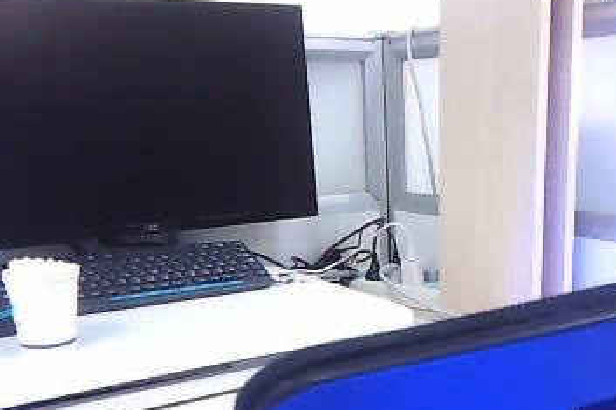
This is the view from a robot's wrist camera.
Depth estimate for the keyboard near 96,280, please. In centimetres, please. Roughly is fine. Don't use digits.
One hundred twelve centimetres.

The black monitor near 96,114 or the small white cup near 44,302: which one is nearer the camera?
The small white cup.

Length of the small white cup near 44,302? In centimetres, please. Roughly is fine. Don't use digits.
Ten centimetres.

